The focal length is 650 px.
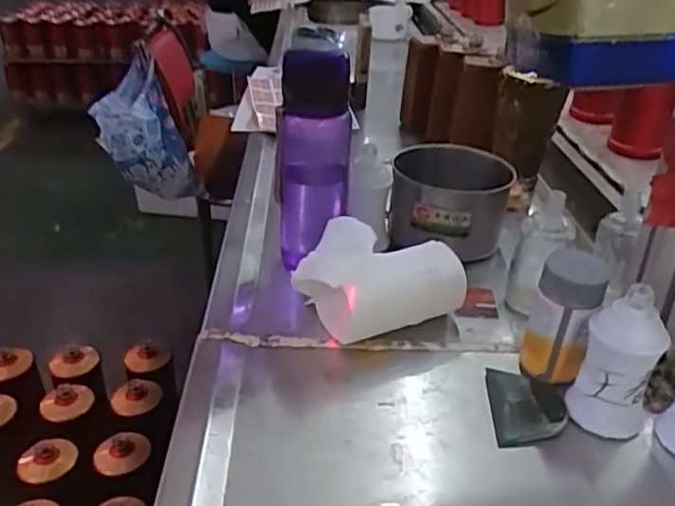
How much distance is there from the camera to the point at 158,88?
4.467 ft

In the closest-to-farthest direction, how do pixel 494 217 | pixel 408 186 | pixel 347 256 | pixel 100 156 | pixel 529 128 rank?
pixel 347 256, pixel 408 186, pixel 494 217, pixel 529 128, pixel 100 156

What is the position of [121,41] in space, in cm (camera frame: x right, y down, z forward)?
(-88.8, -87.3, 268.0)

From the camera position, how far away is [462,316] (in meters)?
0.641

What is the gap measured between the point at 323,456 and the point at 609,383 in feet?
0.731

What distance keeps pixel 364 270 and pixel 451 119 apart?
55.1 centimetres

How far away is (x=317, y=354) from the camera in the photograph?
582 millimetres

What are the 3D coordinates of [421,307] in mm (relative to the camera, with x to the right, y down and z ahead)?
(81, 52, 626)

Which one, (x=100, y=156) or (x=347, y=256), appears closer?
(x=347, y=256)

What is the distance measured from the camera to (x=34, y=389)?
1169 millimetres

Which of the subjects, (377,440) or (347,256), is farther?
(347,256)

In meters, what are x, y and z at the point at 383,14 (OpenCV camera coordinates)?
(0.105, -0.544, 1.486)

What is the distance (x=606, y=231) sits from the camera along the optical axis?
63.0cm

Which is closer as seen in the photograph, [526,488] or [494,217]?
[526,488]

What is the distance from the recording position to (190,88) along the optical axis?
1.722m

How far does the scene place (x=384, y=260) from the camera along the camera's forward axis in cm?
61.5

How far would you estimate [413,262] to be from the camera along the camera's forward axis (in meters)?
0.618

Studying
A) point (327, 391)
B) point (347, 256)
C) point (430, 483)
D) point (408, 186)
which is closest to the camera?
point (430, 483)

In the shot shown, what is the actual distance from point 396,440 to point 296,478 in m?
0.084

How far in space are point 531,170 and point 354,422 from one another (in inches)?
21.87

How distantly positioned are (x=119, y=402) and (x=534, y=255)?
2.538ft

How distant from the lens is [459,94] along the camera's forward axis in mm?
1013

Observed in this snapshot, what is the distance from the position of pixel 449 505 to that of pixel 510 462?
0.066 metres
